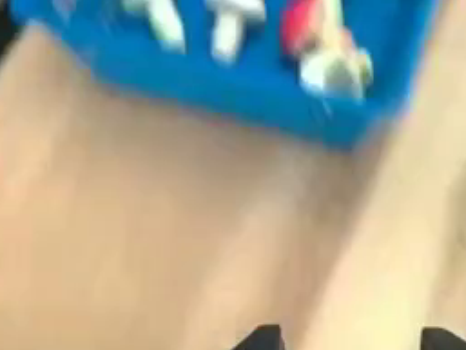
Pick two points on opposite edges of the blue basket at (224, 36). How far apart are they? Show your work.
Real size ~ 13.8 cm
Edges: (60, 36), (425, 36)
Size in pixels = 425 - 60 = 365 px
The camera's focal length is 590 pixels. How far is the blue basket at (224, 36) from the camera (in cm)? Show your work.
Depth = focal length * real size / size in pixels = 590 * 13.8 / 365 = 22.3 cm
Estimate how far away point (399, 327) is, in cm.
23.9
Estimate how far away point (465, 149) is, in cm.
26.4
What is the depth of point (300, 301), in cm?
24.2
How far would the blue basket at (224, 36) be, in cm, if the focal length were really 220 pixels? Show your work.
Depth = focal length * real size / size in pixels = 220 * 13.8 / 365 = 8.3 cm
